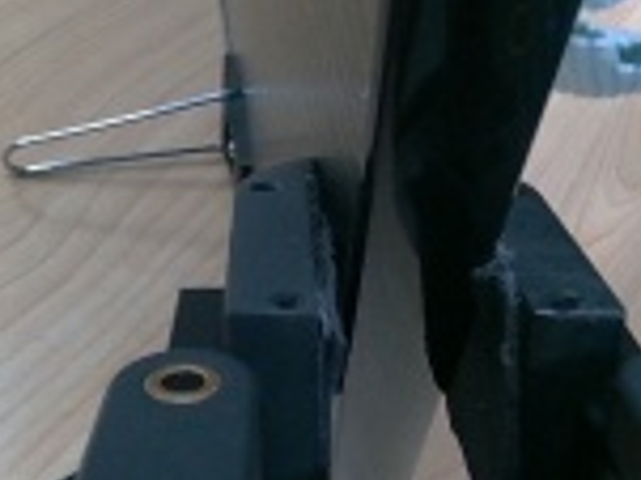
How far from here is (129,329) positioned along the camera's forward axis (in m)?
0.26

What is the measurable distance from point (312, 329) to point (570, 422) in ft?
0.08

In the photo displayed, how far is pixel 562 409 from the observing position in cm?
8.0

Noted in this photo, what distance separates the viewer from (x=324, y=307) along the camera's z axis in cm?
8.7

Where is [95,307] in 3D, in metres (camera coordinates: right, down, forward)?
(-0.064, 0.019, 0.258)

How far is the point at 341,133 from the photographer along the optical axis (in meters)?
0.09

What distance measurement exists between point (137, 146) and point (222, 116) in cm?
2.9

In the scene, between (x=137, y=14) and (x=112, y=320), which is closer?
(x=112, y=320)

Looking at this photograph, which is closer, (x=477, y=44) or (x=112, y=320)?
(x=477, y=44)

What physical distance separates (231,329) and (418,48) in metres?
0.03

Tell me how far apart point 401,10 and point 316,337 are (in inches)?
1.14

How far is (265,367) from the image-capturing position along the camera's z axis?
80 millimetres

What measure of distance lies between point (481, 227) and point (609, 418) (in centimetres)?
1.9

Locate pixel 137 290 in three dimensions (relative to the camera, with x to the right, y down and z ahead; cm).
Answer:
(-5.3, 1.5, 26.7)

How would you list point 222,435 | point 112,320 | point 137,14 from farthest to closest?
point 137,14 > point 112,320 > point 222,435

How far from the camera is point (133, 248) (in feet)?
0.90

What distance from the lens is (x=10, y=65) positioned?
0.971ft

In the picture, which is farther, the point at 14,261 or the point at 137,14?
the point at 137,14

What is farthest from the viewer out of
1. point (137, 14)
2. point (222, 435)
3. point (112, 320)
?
point (137, 14)

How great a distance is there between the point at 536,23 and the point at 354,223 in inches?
1.09

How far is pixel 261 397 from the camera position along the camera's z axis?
0.263 feet

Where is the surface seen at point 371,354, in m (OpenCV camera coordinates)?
(0.005, 0.012, 0.099)

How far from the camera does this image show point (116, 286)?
0.27 meters
